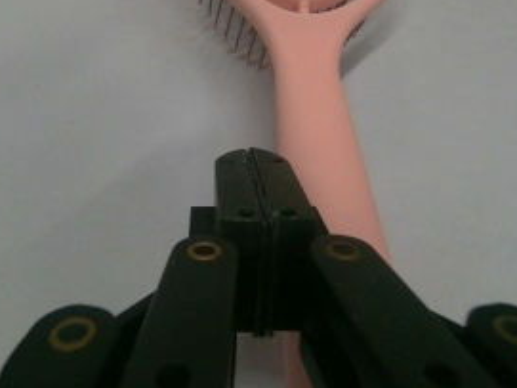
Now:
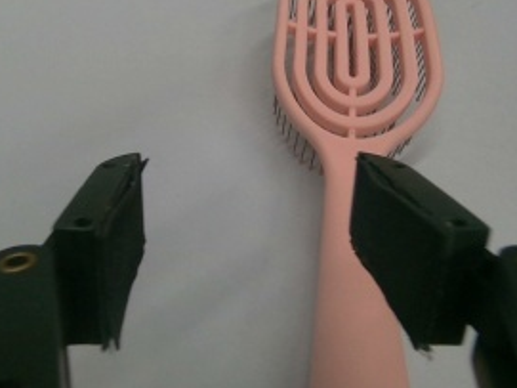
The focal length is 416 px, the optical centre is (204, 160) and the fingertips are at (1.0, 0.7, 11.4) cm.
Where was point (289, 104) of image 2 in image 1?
out of view
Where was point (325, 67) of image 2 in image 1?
out of view
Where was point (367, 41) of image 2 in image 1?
out of view
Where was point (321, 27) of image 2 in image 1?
out of view
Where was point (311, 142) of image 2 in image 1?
[252, 19]
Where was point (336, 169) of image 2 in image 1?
[286, 53]
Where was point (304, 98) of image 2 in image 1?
out of view
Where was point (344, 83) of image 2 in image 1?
out of view
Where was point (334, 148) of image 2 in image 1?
[282, 26]
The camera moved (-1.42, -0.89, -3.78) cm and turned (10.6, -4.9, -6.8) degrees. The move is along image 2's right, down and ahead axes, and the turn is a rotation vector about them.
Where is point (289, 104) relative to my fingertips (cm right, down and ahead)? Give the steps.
Same point in image 1: out of view, so can't triangulate
Depth by eye: about 17.8 cm
Right of the camera = (x - centre x) * depth / focal length = (289 - 204) * 17.8 / 416 = 3.6 cm
Down from the camera = (y - centre y) * depth / focal length = (104 - 160) * 17.8 / 416 = -2.4 cm
From the fingertips = (right, down, depth) - fingertips = (3.6, -2.4, 17.8) - (1.0, 0.7, 11.4) = (2.6, -3.1, 6.4) cm
Between the fingers? no
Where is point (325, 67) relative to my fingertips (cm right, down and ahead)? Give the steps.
Same point in image 1: out of view, so can't triangulate
Depth by eye: about 18.6 cm
Right of the camera = (x - centre x) * depth / focal length = (325 - 204) * 18.6 / 416 = 5.4 cm
Down from the camera = (y - centre y) * depth / focal length = (67 - 160) * 18.6 / 416 = -4.2 cm
From the fingertips = (right, down, depth) - fingertips = (5.4, -4.2, 18.6) - (1.0, 0.7, 11.4) = (4.4, -4.9, 7.2) cm
Between the fingers? no
